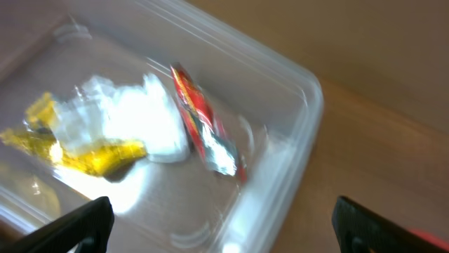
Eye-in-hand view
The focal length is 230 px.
fingertips to the yellow wrapper near 100,161:
16.7cm.
